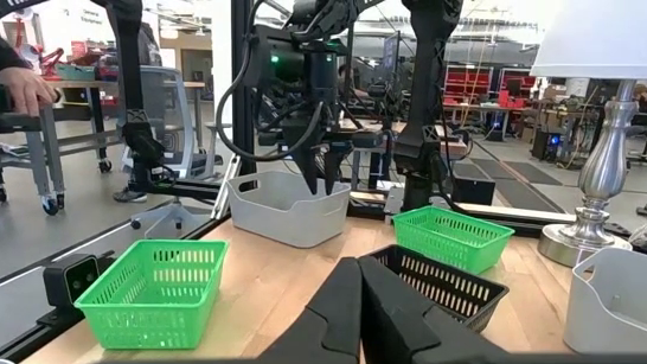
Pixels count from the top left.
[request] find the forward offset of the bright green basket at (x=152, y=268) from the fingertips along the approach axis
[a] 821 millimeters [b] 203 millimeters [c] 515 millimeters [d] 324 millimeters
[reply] [d] 324 millimeters
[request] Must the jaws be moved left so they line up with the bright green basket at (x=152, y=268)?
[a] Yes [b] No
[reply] [a] Yes
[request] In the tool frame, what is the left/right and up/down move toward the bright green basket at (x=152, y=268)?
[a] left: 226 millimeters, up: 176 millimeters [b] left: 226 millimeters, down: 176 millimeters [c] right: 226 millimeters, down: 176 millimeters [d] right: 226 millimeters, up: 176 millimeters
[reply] [b] left: 226 millimeters, down: 176 millimeters
